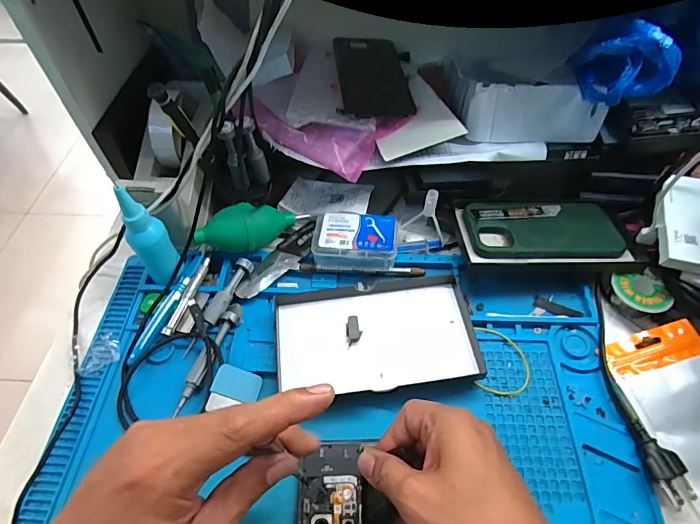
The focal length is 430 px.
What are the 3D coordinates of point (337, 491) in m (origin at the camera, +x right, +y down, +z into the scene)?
(-0.009, 0.172, 0.321)

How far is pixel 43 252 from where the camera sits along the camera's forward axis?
4.622ft

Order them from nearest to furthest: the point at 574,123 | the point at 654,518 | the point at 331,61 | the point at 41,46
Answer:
1. the point at 654,518
2. the point at 41,46
3. the point at 574,123
4. the point at 331,61

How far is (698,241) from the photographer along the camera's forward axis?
15.01 inches

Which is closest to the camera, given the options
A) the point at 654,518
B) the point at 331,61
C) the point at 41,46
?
the point at 654,518

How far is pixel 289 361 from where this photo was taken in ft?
1.240

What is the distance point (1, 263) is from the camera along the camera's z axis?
1.392m

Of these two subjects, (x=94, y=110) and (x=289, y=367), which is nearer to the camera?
(x=289, y=367)

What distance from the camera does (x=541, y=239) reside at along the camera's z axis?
1.395 feet

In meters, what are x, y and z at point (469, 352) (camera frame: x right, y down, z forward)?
(0.107, 0.081, 0.384)

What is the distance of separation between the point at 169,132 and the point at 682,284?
51.6cm

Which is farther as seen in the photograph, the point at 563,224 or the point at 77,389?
the point at 563,224

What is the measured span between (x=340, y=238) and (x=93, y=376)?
0.258 m

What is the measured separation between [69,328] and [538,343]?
1.458 ft

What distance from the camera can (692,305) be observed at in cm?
38.6

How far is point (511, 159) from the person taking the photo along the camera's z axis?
43.2cm

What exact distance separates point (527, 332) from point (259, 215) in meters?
0.286

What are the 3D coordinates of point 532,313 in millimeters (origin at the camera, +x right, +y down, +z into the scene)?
(179, 50, 421)

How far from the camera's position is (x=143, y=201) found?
400mm

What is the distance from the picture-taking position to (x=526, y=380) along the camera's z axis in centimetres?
38.0

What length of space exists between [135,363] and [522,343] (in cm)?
35.6

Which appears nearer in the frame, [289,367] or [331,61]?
[289,367]

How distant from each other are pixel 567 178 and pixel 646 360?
195 millimetres
